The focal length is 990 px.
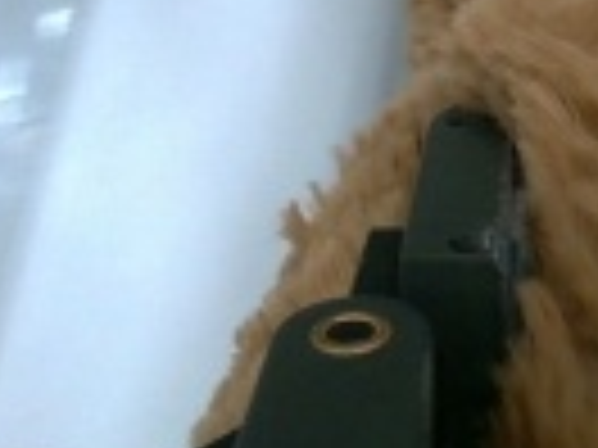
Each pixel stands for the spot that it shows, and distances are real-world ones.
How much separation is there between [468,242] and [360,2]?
195 mm

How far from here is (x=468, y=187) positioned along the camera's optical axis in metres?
0.088

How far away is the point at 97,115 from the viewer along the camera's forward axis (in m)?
0.273

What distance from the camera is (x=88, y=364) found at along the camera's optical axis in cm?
24.8

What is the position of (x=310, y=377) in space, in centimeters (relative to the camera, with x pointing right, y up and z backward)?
(0.1, -1.0, -7.0)

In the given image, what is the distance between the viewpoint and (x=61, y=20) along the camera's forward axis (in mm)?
286

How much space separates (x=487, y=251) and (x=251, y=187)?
0.177 m

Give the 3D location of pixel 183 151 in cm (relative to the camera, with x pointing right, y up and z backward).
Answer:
(-2.8, 1.9, -26.2)

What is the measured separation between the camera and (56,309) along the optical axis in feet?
0.838

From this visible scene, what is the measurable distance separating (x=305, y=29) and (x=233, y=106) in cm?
2.8

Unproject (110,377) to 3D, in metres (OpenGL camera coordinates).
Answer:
(-0.041, -0.034, -0.246)

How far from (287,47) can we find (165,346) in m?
0.081

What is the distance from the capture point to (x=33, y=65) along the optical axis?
0.283 metres

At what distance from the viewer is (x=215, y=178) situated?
25.7 centimetres

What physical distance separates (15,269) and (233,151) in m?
0.058

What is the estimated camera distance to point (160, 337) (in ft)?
0.807

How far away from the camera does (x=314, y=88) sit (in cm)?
25.9
